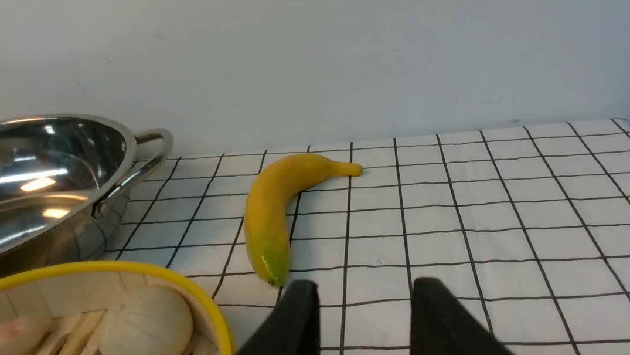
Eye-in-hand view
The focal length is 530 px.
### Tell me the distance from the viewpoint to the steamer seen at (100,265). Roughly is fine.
About 35 cm.

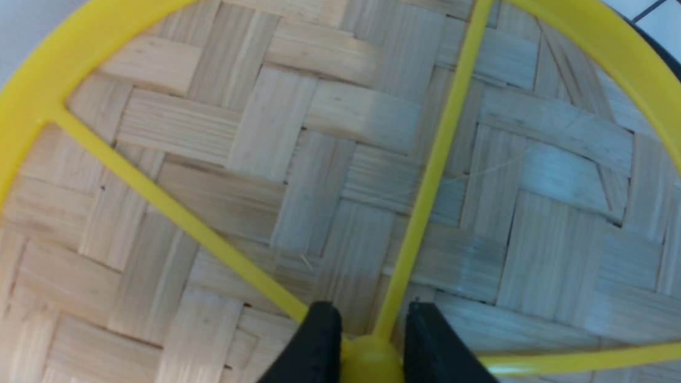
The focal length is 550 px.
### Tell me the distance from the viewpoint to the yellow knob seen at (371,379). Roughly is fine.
About 11 cm.

